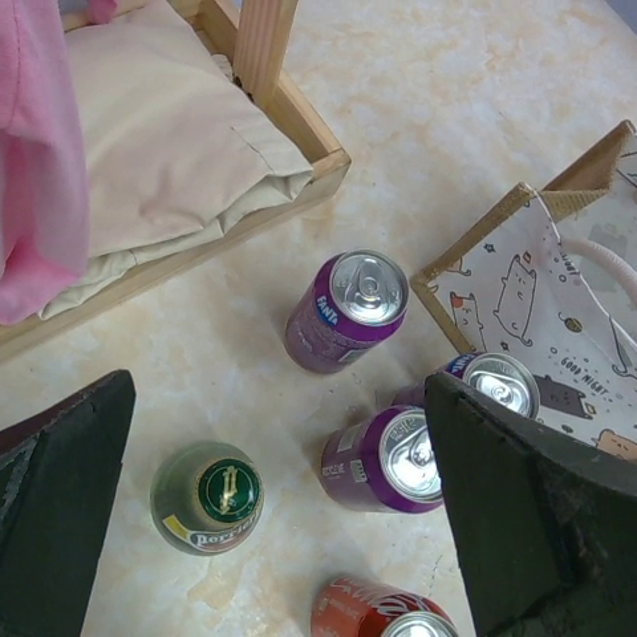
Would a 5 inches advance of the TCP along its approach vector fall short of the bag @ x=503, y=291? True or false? true
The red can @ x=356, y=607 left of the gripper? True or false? false
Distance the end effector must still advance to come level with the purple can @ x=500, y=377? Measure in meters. 0.103 meters
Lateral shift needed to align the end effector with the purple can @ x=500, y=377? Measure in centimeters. 14.1 centimeters right
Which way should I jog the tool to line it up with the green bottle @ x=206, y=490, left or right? left
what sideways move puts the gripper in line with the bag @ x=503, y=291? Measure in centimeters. 16.4 centimeters right
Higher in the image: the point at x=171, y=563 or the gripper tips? the gripper tips
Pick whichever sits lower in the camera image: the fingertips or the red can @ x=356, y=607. the red can @ x=356, y=607
